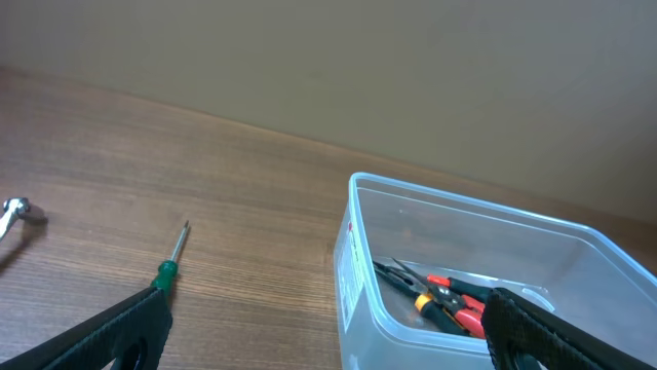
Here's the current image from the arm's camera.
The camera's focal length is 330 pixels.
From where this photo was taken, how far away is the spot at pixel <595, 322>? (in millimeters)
361 mm
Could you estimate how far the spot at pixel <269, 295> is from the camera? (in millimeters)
300 mm
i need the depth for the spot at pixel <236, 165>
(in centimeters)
46.7 cm
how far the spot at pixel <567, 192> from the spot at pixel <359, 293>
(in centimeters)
69.4 cm
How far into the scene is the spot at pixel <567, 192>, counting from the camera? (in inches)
28.0 in
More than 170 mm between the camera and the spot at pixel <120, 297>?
Yes
